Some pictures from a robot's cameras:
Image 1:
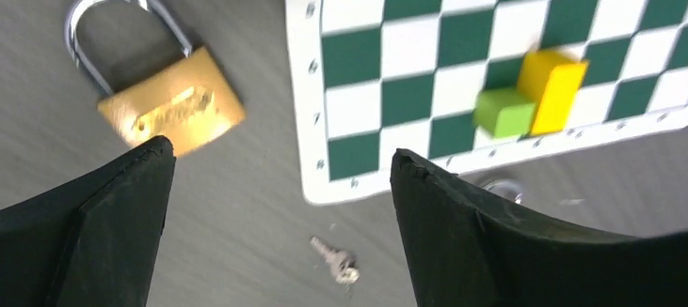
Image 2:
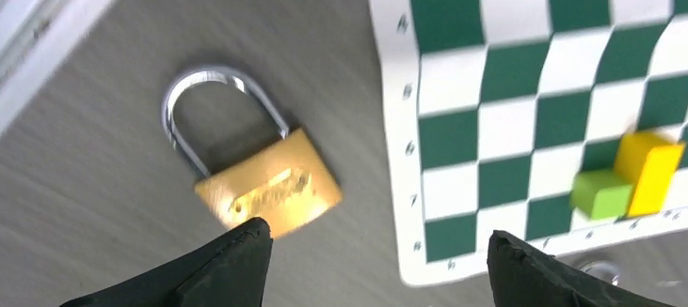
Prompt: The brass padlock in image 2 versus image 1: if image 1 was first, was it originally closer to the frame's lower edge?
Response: no

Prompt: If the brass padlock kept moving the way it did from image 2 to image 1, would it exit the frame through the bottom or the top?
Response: the top

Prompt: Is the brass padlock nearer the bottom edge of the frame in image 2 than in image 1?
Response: yes

